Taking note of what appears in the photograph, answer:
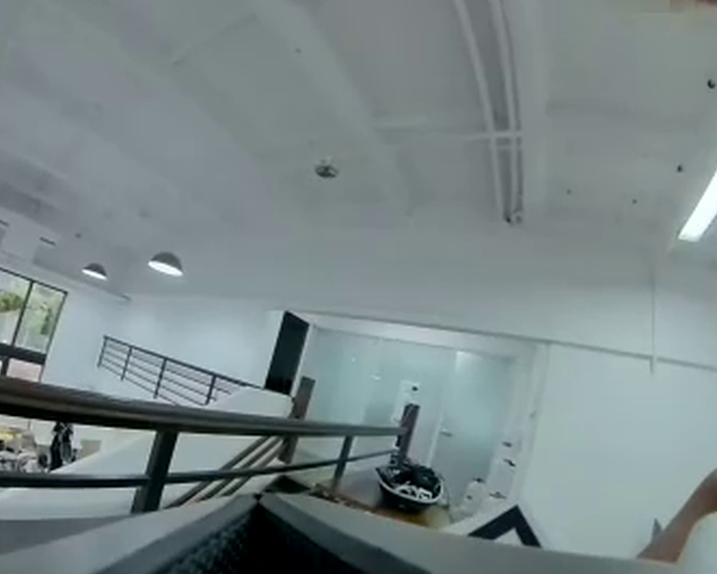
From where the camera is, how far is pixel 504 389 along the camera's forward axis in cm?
465.3

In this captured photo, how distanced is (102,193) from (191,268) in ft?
6.796

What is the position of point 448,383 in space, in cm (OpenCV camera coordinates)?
(140.0, 141.3, 495.5)

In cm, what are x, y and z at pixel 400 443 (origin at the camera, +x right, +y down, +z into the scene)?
(50.4, 160.7, 325.9)

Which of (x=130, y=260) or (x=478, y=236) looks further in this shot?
(x=130, y=260)

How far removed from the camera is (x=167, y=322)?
535.9 centimetres

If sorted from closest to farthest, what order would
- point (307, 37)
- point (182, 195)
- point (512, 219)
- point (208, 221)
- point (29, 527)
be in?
point (29, 527) → point (307, 37) → point (512, 219) → point (182, 195) → point (208, 221)

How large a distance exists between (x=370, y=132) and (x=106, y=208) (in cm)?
462.3

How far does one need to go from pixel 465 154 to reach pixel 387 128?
0.799 m

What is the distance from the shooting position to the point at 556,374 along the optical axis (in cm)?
312.6

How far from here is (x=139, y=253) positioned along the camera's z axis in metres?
6.063

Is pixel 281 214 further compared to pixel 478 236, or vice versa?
pixel 281 214

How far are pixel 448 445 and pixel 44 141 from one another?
7280mm

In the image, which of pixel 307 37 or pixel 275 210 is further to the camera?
pixel 275 210

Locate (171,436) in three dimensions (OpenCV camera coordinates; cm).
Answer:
(-51.4, 42.8, 75.3)

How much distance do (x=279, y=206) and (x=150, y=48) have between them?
2757 mm

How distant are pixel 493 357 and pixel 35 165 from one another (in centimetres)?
756.9

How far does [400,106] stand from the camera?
2.867m

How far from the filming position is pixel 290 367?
5.225m

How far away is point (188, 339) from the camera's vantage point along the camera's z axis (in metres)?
5.079

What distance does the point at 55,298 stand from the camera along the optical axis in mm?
4551

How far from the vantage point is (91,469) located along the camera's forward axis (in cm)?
137.3

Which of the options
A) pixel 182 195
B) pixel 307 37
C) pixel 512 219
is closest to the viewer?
pixel 307 37
